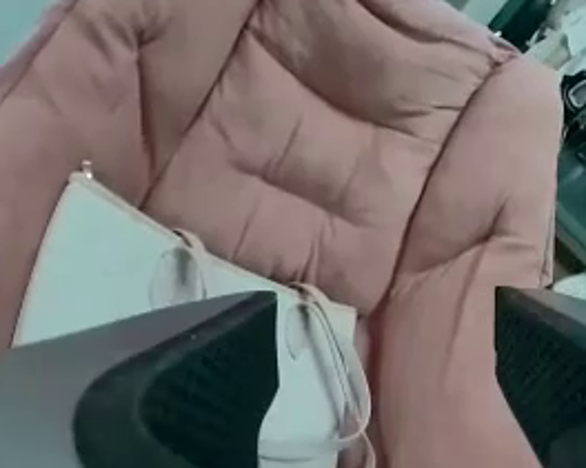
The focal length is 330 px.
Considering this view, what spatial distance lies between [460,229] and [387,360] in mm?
205

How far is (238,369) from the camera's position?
3.34 inches

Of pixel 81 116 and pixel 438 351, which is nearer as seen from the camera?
pixel 81 116

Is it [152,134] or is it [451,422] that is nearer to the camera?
[451,422]

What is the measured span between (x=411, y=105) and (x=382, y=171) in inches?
4.33

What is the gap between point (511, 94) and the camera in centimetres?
42.2

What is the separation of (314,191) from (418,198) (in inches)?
6.29

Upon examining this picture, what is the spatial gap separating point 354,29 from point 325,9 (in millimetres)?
48

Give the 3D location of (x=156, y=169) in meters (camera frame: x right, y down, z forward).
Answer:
(-0.171, -0.073, 0.422)

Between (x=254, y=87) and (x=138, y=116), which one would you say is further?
(x=254, y=87)

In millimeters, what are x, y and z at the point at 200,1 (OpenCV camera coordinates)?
(-121, -253, 331)

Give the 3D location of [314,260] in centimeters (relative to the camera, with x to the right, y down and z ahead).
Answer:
(2.9, 3.8, 49.2)

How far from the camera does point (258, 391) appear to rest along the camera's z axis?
9.8 centimetres

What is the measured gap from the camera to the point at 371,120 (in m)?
0.475

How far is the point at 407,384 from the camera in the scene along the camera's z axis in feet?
1.312

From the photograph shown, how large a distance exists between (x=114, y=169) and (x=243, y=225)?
18.2cm

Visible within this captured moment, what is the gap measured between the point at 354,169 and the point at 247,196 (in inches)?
6.10

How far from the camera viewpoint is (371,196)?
481 mm

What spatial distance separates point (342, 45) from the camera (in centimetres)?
40.5

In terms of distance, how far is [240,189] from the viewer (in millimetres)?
471

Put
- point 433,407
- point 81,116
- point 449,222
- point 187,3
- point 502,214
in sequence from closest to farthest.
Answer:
point 81,116, point 187,3, point 433,407, point 502,214, point 449,222

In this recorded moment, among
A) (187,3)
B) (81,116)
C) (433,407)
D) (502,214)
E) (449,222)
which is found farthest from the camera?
(449,222)

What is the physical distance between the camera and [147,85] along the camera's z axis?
352 millimetres
